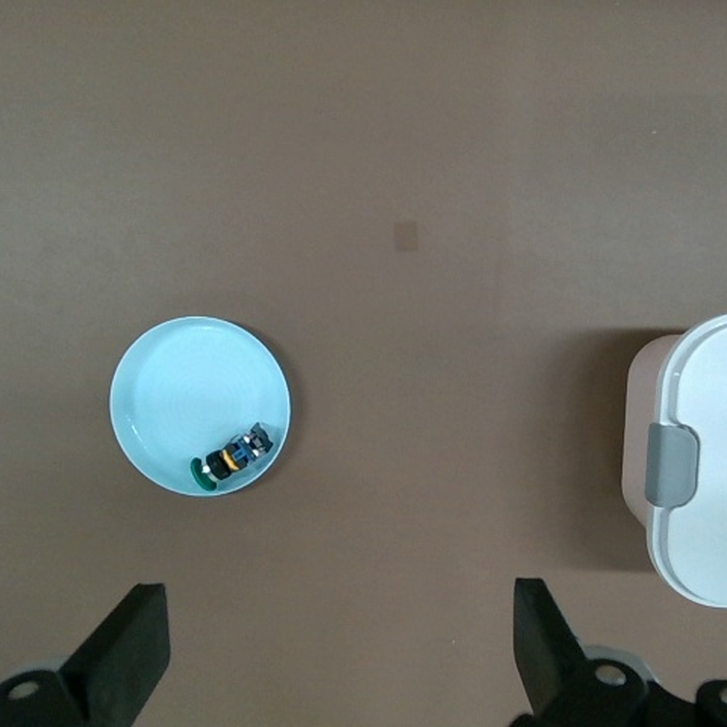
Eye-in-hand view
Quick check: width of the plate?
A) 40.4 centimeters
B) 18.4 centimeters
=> B
